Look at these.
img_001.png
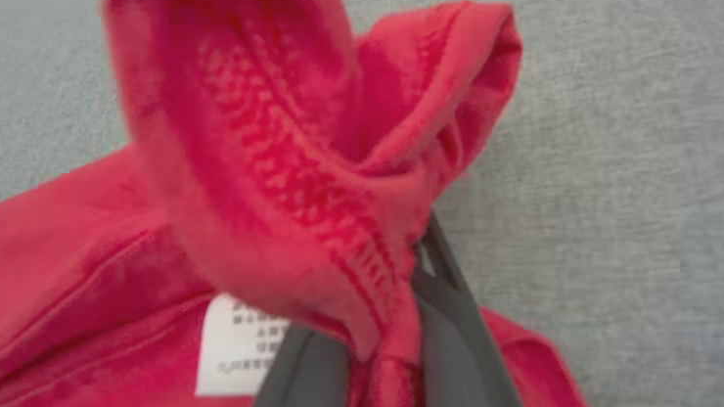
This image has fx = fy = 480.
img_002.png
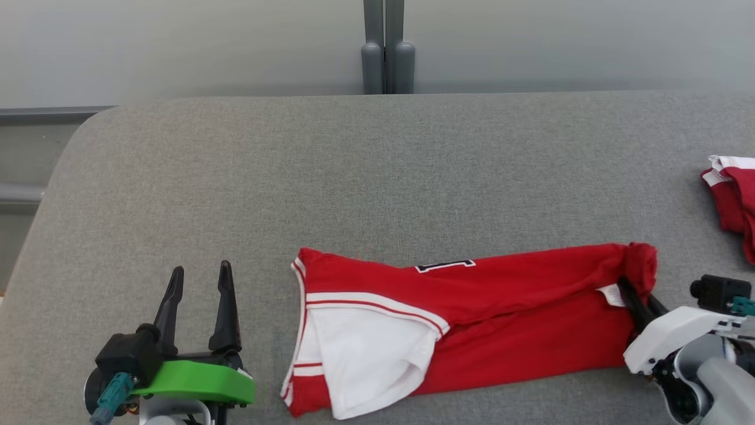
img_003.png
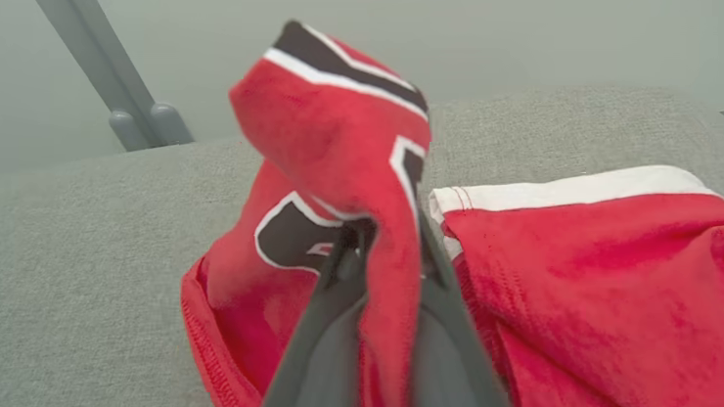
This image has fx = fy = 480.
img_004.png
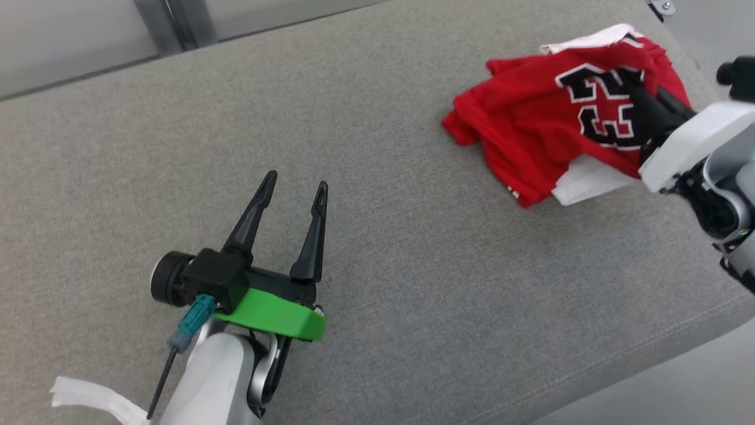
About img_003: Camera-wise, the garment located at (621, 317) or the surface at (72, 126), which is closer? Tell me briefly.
That would be the garment located at (621, 317).
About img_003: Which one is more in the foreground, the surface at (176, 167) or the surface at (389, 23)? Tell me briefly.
Pretty sure it's the surface at (176, 167).
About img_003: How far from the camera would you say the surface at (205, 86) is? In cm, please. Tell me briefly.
It's roughly 70.0 cm from the lens.
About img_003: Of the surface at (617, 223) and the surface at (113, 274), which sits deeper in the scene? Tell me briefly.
The surface at (113, 274) is more distant.
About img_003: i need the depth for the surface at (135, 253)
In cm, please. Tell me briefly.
33.6 cm or so.
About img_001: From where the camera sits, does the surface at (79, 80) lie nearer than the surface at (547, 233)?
No
